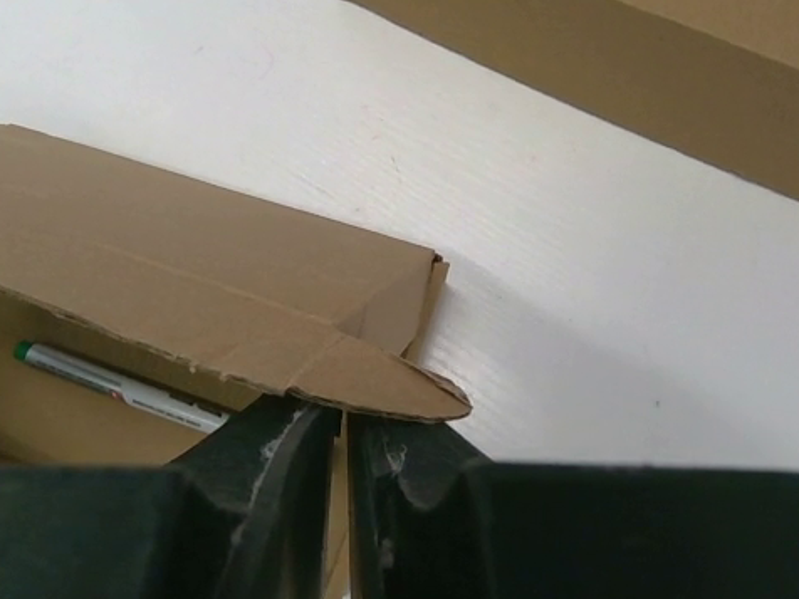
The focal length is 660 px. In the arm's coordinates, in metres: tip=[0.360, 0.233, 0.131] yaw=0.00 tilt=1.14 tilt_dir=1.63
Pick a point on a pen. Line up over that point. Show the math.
Pen: at (64, 364)
Going straight down, the gripper lands at: (338, 362)
Offset right in the picture ≈ -0.129 m
Offset up in the picture ≈ 0.015 m
Picture right, in the arm's axes = (cos(yaw), sin(yaw)) = (cos(0.00), sin(0.00)) = (1.000, 0.000)
Picture up, in the arm's axes = (-sin(yaw), cos(yaw)) = (0.000, 1.000)
Move = offset right × picture right + offset up × picture up = -0.129 × (1.000, 0.000) + 0.015 × (0.000, 1.000) = (-0.129, 0.015) m
New position = tip + move = (0.360, 0.233) + (-0.129, 0.015) = (0.231, 0.248) m
Distance to move = √((-0.129)² + 0.015²) = 0.130 m
Already lined up (within 0.02 m)? 0.130 ≥ 0.02, so no
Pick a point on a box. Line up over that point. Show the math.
Box: at (714, 17)
Going straight down, the gripper lands at: (338, 362)
Offset right in the picture ≈ 0.121 m
Offset up in the picture ≈ 0.124 m
Picture right, in the arm's axes = (cos(yaw), sin(yaw)) = (cos(0.00), sin(0.00)) = (1.000, 0.000)
Picture up, in the arm's axes = (-sin(yaw), cos(yaw)) = (0.000, 1.000)
Move = offset right × picture right + offset up × picture up = 0.121 × (1.000, 0.000) + 0.124 × (0.000, 1.000) = (0.121, 0.124) m
New position = tip + move = (0.360, 0.233) + (0.121, 0.124) = (0.481, 0.357) m
Distance to move = √(0.121² + 0.124²) = 0.173 m
Already lined up (within 0.02 m)? 0.173 ≥ 0.02, so no
